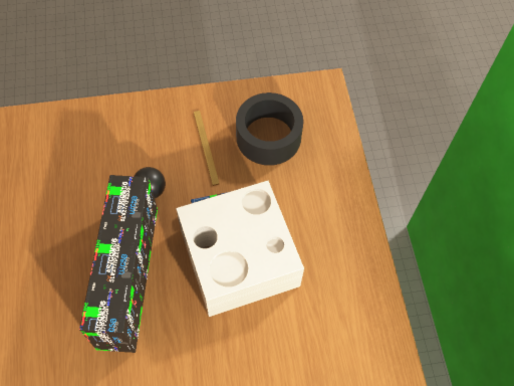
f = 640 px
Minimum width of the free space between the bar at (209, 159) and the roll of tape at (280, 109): 4.4 centimeters
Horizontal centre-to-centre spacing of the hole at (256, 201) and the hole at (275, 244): 7.0 centimeters
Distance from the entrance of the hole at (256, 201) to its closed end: 0.8 centimeters
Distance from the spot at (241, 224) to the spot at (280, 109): 23.1 centimeters
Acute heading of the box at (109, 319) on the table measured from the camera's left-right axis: 86°
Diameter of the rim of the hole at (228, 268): 5.1 centimeters
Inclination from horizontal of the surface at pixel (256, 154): 90°
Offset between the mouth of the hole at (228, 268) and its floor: 0.6 centimeters
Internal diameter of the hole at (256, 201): 4.1 centimeters
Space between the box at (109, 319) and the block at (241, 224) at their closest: 3.8 centimeters
